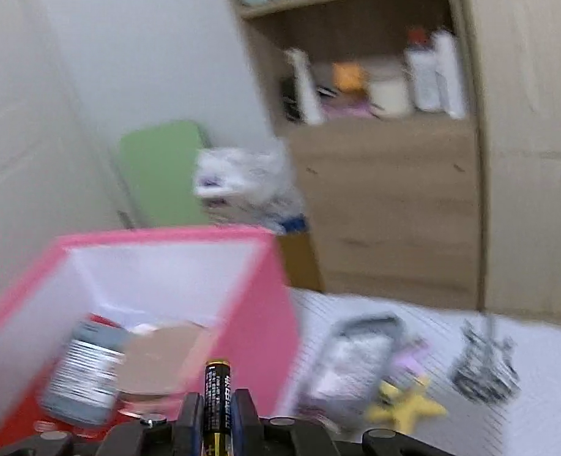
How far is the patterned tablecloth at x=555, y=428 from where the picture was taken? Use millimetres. It's roughly 246 mm from the lens.
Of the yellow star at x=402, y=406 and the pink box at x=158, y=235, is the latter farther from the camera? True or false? True.
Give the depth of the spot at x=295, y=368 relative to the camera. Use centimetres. Somewhere near 34.1 cm.
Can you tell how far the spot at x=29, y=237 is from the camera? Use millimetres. It's 1444 mm away.
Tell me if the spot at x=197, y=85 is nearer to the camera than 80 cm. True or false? False.
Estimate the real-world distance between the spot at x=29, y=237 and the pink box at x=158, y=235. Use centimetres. They're about 134.2 cm apart.
